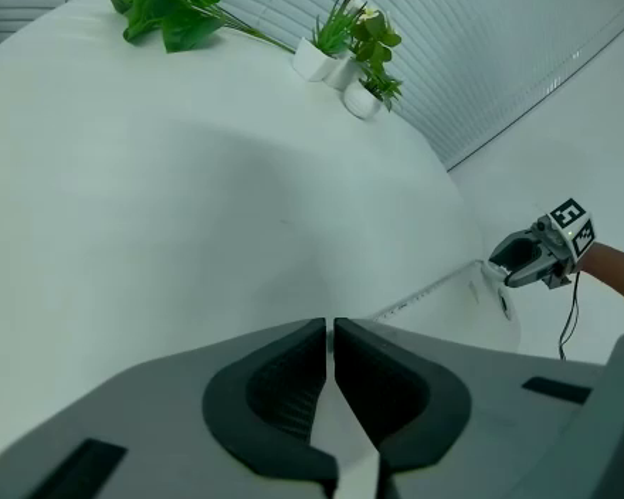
Checking the spot at pixel (403,350) against the spot at pixel (148,77), the one with less depth is the spot at pixel (403,350).
The spot at pixel (153,342) sits 0.09 metres from the camera.
In camera coordinates, the spot at pixel (427,221) has a depth of 0.30 metres.
